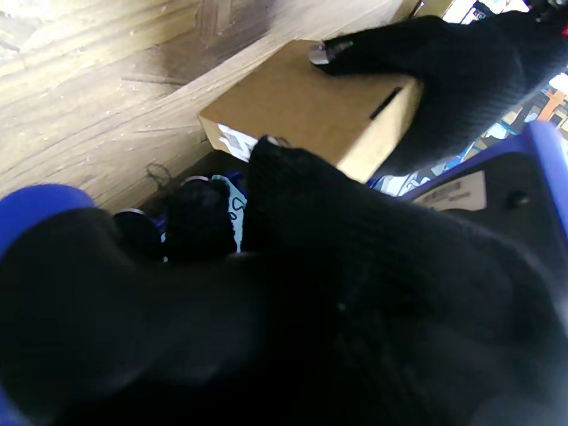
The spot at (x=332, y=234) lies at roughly 3 inches from the camera.
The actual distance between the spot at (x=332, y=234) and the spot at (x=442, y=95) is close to 6 inches.
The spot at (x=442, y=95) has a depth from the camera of 7 inches.
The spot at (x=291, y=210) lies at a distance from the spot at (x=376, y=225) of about 1 inch.
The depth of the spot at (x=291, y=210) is 3 inches.
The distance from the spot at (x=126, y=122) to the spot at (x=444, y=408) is 9 inches.
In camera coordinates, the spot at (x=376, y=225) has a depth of 3 inches.
